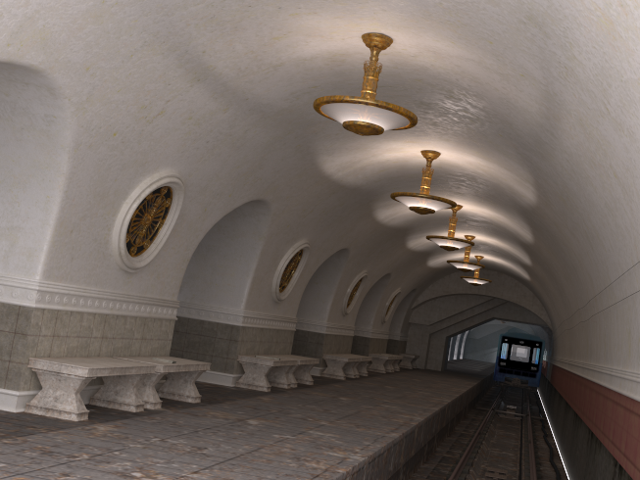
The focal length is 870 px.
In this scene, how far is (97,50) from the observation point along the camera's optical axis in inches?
286

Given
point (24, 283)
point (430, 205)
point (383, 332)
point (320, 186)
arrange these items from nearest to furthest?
point (24, 283) < point (430, 205) < point (320, 186) < point (383, 332)

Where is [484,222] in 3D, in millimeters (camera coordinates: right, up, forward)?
(3691, 386, 19287)

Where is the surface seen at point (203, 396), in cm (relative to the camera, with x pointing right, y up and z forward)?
(-158, -213, 1193)

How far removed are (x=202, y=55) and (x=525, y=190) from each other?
623 centimetres

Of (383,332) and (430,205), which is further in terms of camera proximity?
(383,332)

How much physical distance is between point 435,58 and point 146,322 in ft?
15.7

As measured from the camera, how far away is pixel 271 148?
37.0 feet

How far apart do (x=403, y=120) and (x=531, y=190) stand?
486 cm

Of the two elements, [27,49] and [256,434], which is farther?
[256,434]

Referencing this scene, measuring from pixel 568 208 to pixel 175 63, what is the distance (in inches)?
211

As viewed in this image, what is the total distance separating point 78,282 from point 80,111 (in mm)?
2022

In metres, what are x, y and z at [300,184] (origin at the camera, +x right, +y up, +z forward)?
(-0.29, 0.83, 13.21)

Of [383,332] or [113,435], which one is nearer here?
[113,435]

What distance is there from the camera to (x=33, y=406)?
325 inches

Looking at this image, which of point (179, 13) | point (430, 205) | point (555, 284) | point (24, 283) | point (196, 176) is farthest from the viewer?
point (555, 284)

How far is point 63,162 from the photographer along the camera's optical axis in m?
8.09

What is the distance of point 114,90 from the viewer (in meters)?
7.91

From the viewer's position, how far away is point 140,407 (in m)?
9.46

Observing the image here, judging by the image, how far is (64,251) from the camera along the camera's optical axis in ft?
28.3

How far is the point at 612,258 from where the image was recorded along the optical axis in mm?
9323

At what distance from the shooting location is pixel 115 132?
27.7ft

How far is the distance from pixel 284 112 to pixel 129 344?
3265 mm
